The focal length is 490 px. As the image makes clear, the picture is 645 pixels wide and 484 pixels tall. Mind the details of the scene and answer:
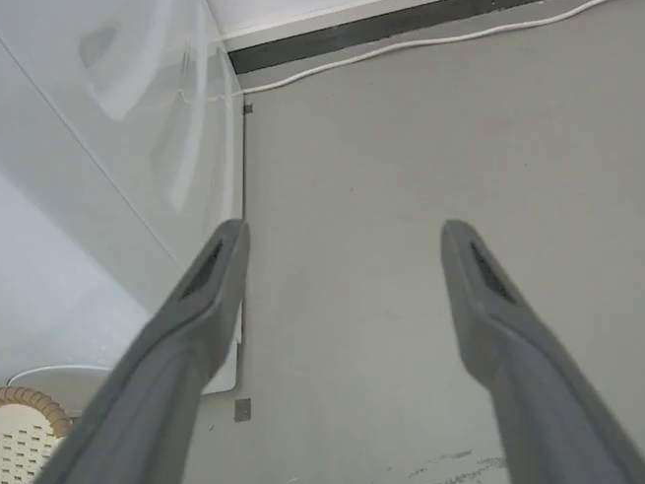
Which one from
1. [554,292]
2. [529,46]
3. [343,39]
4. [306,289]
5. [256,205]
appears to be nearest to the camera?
[554,292]

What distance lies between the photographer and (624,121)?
0.572 m

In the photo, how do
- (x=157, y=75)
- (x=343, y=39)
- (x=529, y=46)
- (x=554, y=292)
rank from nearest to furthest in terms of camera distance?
(x=157, y=75) → (x=554, y=292) → (x=529, y=46) → (x=343, y=39)

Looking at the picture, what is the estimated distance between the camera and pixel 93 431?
0.065 meters

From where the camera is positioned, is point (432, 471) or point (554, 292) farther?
point (554, 292)

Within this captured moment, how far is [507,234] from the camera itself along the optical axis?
52.2 cm

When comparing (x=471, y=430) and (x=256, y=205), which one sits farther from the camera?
(x=256, y=205)

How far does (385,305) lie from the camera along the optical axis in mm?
505

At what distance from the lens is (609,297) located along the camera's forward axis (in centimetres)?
46.1

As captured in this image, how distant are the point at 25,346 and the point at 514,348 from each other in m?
0.361

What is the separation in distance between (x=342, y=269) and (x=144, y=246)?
0.842 feet

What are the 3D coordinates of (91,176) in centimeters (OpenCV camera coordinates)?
(-13.3, -3.8, 27.6)

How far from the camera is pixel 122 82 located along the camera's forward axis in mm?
339

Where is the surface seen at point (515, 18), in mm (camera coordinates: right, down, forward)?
(297, -346, 708)

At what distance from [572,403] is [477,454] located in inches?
15.17

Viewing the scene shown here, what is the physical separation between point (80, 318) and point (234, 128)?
0.400m

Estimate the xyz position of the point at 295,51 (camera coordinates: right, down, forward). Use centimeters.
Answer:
(-4.4, -31.0, 75.8)

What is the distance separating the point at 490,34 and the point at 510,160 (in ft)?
0.854

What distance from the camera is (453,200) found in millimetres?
561

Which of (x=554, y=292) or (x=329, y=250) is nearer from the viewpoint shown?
(x=554, y=292)

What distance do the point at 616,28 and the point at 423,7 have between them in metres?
0.282

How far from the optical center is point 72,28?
0.284 m

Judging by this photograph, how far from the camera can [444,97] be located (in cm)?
66.0
